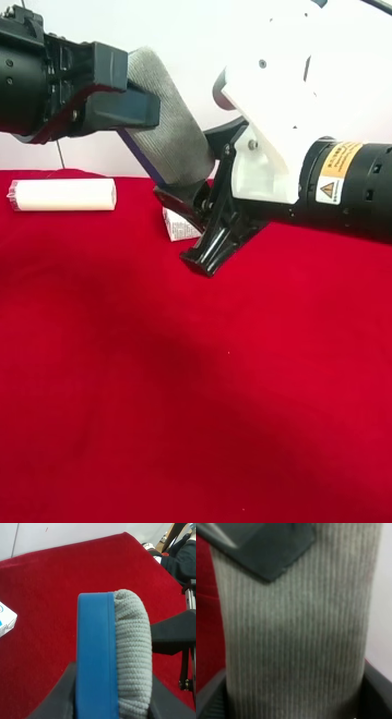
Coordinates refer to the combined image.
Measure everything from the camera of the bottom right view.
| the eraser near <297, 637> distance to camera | 8.6 centimeters |
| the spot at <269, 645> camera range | 8.7 centimeters |
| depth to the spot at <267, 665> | 8.9 centimeters |
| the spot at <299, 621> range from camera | 8.4 centimeters |
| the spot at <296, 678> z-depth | 9.2 centimeters |
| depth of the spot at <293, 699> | 9.5 centimeters |
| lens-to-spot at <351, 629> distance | 8.7 centimeters |
